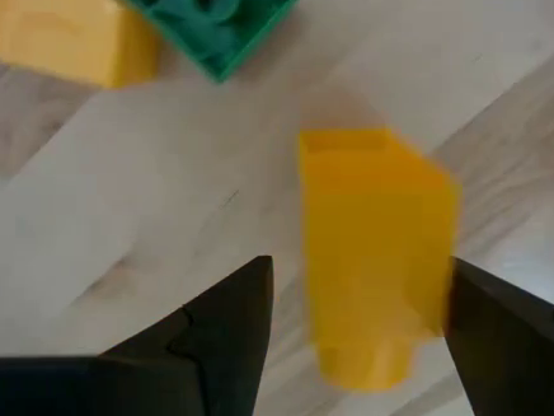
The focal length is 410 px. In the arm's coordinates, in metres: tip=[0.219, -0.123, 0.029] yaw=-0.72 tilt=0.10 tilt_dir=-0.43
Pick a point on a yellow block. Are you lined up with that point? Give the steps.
Yellow block: pixel (380, 195)
Where the gripper would land: (360, 275)
Gap right in the picture ≈ 0.000 m
Gap up in the picture ≈ 0.029 m
Picture right, in the arm's axes = (cos(yaw), sin(yaw)) = (cos(-0.72), sin(-0.72)) = (0.752, -0.659)
Picture up, in the arm's axes = (-sin(yaw), cos(yaw)) = (0.659, 0.752)
Move = gap right * picture right + gap up * picture up = 0.000 * (0.752, -0.659) + 0.029 * (0.659, 0.752) = (0.019, 0.022) m
Target = tip + move = (0.219, -0.123) + (0.019, 0.022) = (0.238, -0.101) m
Length of the move = sqrt(0.019^2 + 0.022^2) = 0.029 m
Lined up (within 0.02 m)? 0.029 >= 0.02, so no
